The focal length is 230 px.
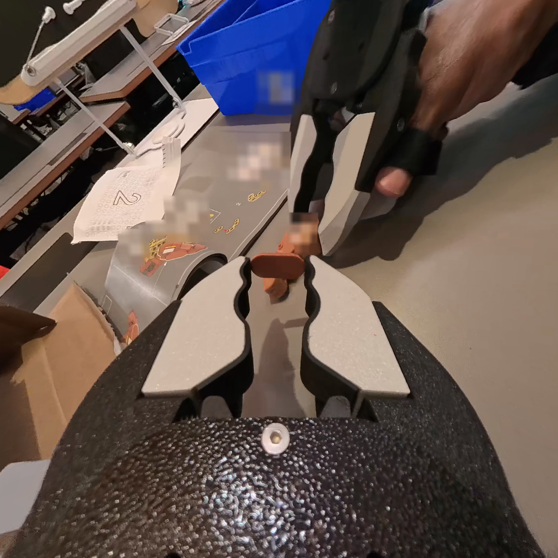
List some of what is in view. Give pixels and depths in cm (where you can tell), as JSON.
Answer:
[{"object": "grey table", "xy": [452, 332], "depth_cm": 14.1}, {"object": "open instruction booklet", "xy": [211, 193]}, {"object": "blue bin", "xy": [241, 54], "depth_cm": 29.8}]

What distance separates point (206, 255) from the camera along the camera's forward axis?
20.2 cm

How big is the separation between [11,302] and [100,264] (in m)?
0.182

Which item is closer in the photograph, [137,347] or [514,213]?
[137,347]

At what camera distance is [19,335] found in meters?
0.280

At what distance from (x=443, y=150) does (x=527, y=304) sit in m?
0.147

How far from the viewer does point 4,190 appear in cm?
133.5

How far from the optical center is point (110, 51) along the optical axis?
1707 millimetres

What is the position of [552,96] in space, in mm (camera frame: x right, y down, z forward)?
(225, -150, 193)

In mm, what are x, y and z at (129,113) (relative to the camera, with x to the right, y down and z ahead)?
(-937, -1037, 1466)

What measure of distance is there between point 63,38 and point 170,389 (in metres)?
0.565

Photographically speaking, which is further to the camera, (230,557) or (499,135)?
(499,135)

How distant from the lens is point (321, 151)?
6.93 inches

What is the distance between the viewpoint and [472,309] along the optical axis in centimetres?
14.3

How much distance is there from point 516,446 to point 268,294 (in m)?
0.164

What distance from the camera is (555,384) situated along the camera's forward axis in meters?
0.115

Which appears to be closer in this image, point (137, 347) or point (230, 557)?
point (230, 557)

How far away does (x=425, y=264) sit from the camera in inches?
6.52
